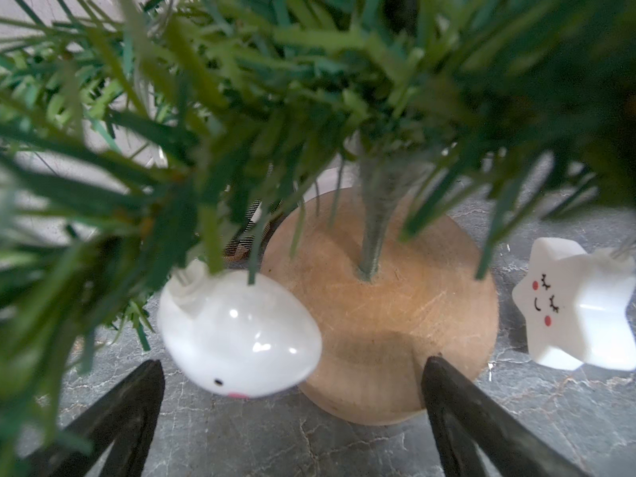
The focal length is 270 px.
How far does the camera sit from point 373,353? Depth: 11.4 cm.
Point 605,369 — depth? I'd say 15.4 cm.
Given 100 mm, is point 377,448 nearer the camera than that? nope
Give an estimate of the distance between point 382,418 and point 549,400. About 9.4 cm apart.
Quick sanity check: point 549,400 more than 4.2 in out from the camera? yep
